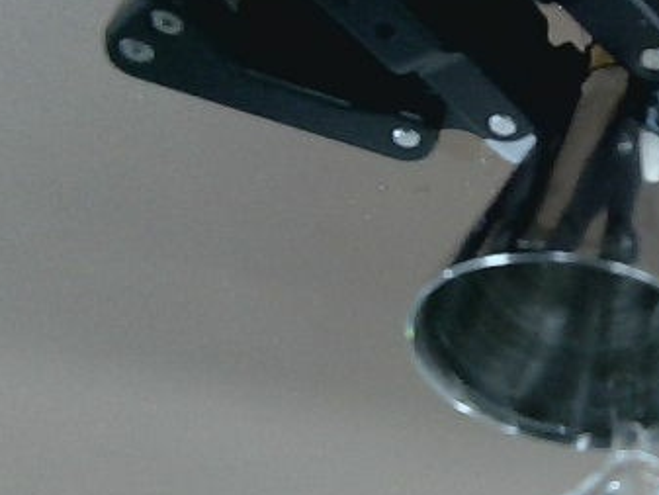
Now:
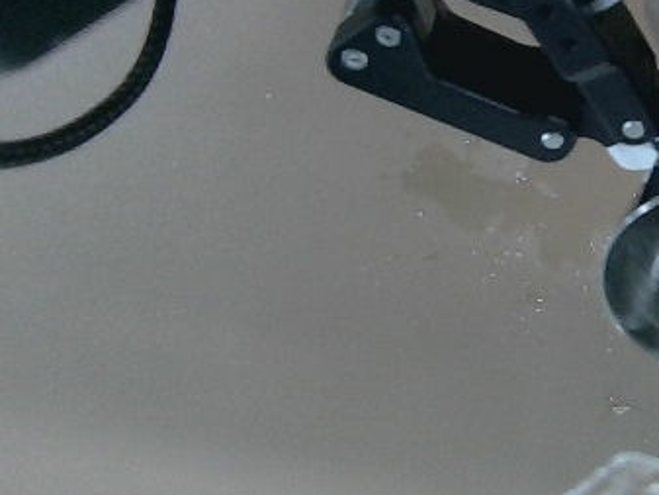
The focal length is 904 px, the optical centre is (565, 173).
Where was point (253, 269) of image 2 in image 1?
[237, 204]
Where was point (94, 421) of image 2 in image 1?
[105, 353]
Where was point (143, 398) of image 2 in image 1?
[149, 331]
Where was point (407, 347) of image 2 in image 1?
[407, 281]
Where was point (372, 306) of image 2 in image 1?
[365, 240]
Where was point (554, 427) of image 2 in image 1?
hidden
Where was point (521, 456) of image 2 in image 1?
hidden
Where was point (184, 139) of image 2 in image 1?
hidden
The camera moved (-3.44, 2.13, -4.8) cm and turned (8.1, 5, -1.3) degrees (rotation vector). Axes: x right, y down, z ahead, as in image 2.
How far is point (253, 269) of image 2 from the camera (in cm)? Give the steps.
In image 1: (237, 204)
Lens distortion: small
With the camera's turn undone = (237, 204) rotated by (-8.1, -5, 1.3) degrees = (137, 328)
Shift in x = 137 - 253 = -116 px
Pixels from centre = 137 - 565 = -428 px
Depth = (focal length · move right - pixels from centre · move ahead) / shift = (904 · (-3.44) - (-428) · (-4.8)) / (-116) = (-3109.76 - 2054.4) / (-116) = -5164.16 / (-116) = 44.5 cm
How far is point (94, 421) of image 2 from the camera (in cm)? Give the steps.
In image 1: (105, 353)
Lens distortion: small
With the camera's turn undone = (105, 353) rotated by (-8.1, -5, 1.3) degrees = (-27, 491)
Shift in x = -27 - 94 = -121 px
Pixels from centre = -27 - 565 = -592 px
Depth = (focal length · move right - pixels from centre · move ahead) / shift = (904 · (-3.44) - (-592) · (-4.8)) / (-121) = (-3109.76 - 2841.6) / (-121) = -5951.36 / (-121) = 49.2 cm
